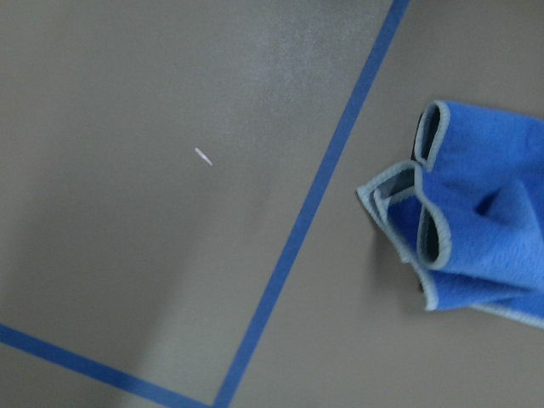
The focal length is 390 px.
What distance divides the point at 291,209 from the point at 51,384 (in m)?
0.181

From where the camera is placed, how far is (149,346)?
244mm

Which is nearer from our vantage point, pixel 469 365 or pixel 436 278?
pixel 436 278

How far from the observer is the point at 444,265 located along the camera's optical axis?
202 mm

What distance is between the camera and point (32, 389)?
23.5cm

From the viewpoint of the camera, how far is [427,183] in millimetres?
242

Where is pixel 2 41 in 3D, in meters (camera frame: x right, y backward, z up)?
(-0.164, -0.237, 0.098)

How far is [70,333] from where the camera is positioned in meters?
0.238

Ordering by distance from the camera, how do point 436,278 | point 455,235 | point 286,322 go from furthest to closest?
point 286,322 → point 436,278 → point 455,235

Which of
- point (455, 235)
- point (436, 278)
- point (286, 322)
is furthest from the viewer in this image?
point (286, 322)

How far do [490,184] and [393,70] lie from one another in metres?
0.102

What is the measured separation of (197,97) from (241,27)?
0.178ft

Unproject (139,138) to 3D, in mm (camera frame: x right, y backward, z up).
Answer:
(-83, -245, 40)

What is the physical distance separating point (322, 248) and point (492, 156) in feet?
0.429

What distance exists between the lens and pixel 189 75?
25.0 centimetres

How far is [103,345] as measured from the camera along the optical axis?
0.241m

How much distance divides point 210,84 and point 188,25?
40 millimetres

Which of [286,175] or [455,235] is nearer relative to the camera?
[455,235]

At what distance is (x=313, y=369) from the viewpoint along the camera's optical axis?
25.6 centimetres

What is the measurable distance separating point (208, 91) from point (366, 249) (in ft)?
0.478

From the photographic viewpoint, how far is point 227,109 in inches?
9.93

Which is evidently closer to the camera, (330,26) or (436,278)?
(436,278)

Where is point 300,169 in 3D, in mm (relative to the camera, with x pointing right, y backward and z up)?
(18, -257, 22)
